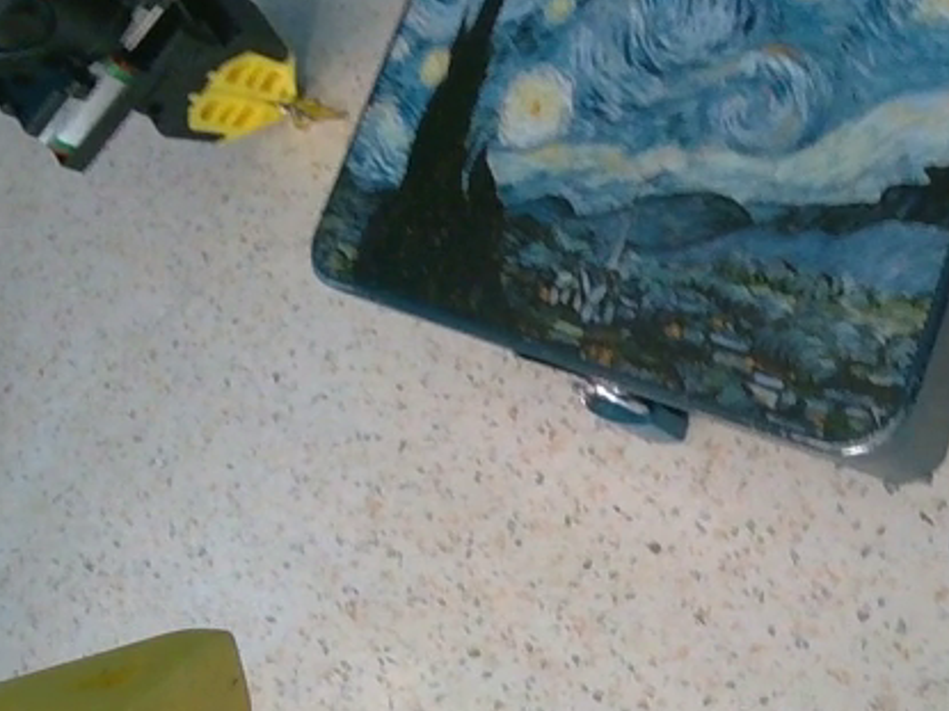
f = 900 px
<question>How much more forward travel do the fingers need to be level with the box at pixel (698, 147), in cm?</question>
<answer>Roughly 13.7 cm ahead of the tips.</answer>
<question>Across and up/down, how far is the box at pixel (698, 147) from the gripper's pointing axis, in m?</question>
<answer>In the tool frame, pointing the fingers straight at the box at pixel (698, 147) calls for a shift of 0.019 m right and 0.021 m up.</answer>
